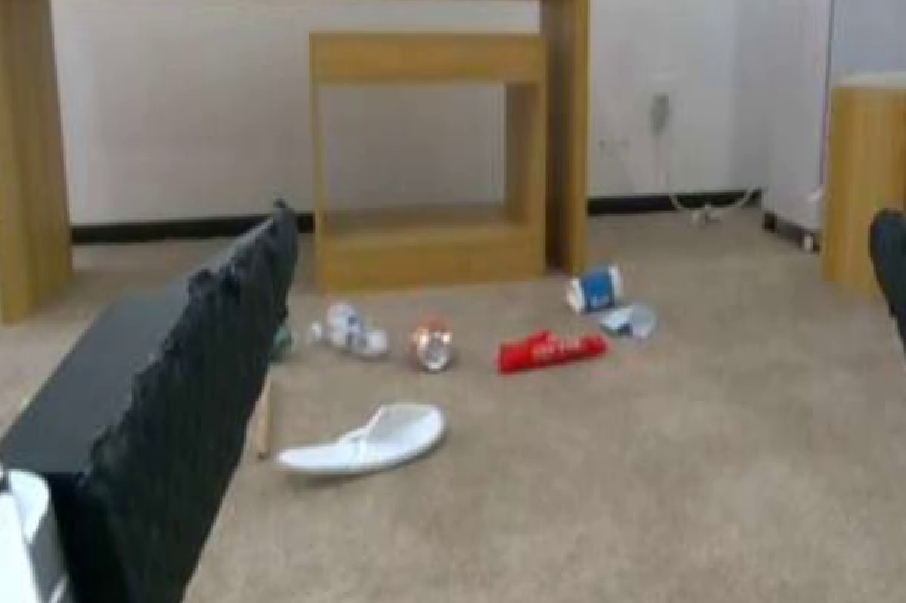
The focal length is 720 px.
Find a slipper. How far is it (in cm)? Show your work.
Pixel: (402, 429)
Opposite edges: (306, 473), (441, 414)
Apparent size = sqrt((441 - 306)^2 + (473 - 414)^2) = 147 px
Real size: about 21.8 cm
Depth = focal length * real size / apparent size = 720 * 21.8 / 147 = 106.8 cm
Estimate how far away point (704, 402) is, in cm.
126.6
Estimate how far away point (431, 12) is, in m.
2.31
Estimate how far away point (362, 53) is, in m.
1.70
